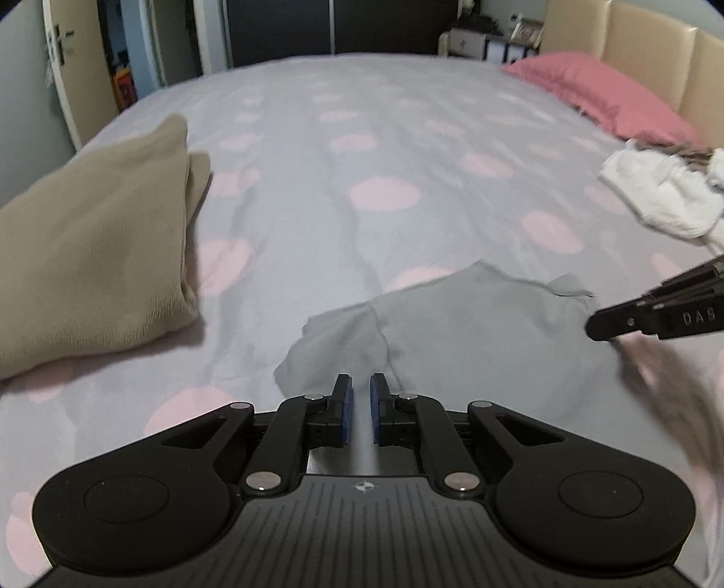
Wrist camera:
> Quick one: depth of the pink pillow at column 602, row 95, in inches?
From the viewpoint of this photo, the pink pillow at column 602, row 95 is 27.8 inches away.
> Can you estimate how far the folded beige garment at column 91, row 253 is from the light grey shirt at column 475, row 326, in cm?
The 3D distance between the light grey shirt at column 475, row 326 and the folded beige garment at column 91, row 253 comes to 27.9 centimeters.
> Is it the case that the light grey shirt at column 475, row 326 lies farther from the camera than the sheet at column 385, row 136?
No
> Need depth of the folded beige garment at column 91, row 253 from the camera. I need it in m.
The camera is separated from the folded beige garment at column 91, row 253 by 0.188 meters.
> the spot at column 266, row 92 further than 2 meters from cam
No
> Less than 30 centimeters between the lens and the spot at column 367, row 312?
Yes
